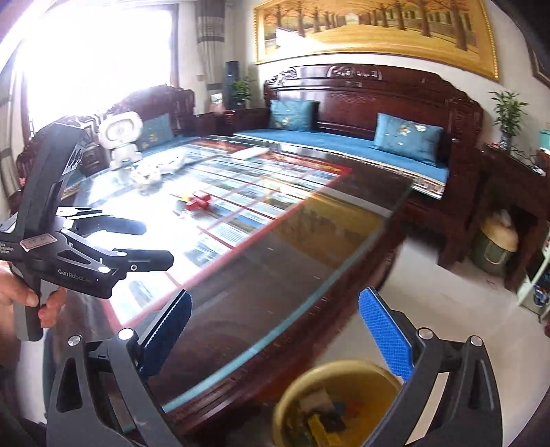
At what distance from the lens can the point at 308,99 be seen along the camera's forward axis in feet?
5.603

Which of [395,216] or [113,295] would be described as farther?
[395,216]

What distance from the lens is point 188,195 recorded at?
18.58 inches

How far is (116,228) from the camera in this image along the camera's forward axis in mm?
186

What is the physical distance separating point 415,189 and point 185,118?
232.3 centimetres

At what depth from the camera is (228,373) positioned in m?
0.167

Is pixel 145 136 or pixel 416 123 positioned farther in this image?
pixel 145 136

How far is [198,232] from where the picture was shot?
0.362 meters

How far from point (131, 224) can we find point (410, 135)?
5.060 ft

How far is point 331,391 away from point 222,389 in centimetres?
48.2

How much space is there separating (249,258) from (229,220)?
11.5 cm

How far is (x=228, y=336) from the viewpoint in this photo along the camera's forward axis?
0.203 meters

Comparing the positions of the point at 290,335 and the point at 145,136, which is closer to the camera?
the point at 290,335

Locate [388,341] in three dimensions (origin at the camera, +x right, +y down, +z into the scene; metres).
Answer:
(0.051, 0.049, 0.074)

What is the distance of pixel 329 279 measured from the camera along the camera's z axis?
0.879 feet

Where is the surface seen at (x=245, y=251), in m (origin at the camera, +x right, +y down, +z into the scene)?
(-0.042, 0.032, 0.318)

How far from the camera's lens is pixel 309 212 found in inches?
16.24
